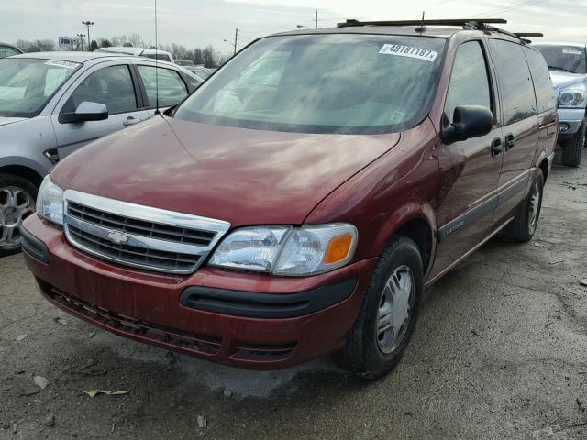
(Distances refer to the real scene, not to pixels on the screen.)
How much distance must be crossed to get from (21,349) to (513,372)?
8.70 ft

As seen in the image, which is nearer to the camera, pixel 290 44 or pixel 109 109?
pixel 290 44

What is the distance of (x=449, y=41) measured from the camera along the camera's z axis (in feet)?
10.9

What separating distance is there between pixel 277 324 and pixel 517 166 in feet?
9.24

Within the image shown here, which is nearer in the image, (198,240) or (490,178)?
(198,240)

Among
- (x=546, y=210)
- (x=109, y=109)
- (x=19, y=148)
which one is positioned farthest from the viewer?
(x=546, y=210)

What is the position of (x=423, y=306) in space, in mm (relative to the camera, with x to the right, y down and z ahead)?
(884, 590, 3752)

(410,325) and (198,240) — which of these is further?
(410,325)

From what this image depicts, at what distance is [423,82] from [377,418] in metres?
1.81

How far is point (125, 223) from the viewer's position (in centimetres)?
230

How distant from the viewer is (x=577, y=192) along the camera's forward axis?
751 cm

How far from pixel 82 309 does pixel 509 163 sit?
2.99 m

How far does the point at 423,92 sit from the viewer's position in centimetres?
304

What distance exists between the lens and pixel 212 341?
7.30ft

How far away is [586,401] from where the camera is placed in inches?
107

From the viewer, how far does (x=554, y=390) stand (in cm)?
280

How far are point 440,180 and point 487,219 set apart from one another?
1052 millimetres

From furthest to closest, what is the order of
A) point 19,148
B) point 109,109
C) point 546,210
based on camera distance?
point 546,210 → point 109,109 → point 19,148

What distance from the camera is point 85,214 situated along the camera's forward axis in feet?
8.03

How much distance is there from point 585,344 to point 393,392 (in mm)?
1375

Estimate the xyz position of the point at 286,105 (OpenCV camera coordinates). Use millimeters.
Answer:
(-40, -657, 3168)

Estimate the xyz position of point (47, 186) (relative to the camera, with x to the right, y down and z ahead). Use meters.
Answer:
(-1.23, -0.17, 2.76)

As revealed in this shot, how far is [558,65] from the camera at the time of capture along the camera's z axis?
10055 millimetres
